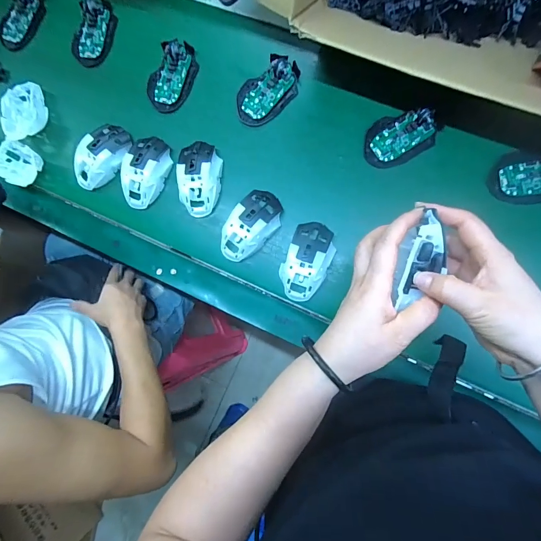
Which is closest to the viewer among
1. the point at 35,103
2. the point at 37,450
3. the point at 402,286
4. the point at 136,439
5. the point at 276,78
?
the point at 402,286

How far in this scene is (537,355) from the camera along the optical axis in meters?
0.24

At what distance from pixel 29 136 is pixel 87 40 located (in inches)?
7.61

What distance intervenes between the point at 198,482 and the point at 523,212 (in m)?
0.55

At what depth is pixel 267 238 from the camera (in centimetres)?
53.2

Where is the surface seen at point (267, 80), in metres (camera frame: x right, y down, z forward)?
(-0.005, -0.301, 0.543)

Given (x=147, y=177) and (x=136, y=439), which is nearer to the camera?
(x=136, y=439)

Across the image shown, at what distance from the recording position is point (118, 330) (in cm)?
56.5

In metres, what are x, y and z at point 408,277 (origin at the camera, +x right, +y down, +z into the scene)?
(0.112, 0.006, 0.279)

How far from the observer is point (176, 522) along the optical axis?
27.1cm

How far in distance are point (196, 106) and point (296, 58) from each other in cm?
17.7

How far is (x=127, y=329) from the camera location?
57.4 centimetres

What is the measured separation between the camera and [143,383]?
533mm

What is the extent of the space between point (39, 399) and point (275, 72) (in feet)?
1.90

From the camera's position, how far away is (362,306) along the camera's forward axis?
0.27 m

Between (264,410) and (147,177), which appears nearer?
(264,410)

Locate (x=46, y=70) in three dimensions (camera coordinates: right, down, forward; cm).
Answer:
(-40.3, -36.0, 61.8)

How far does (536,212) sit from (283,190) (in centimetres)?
37.5

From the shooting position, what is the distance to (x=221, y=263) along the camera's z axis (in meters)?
0.55

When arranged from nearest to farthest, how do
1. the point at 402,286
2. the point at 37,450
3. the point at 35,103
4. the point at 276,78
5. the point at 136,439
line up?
the point at 402,286 < the point at 37,450 < the point at 136,439 < the point at 276,78 < the point at 35,103

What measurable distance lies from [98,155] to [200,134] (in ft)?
0.55

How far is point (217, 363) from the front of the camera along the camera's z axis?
1185mm
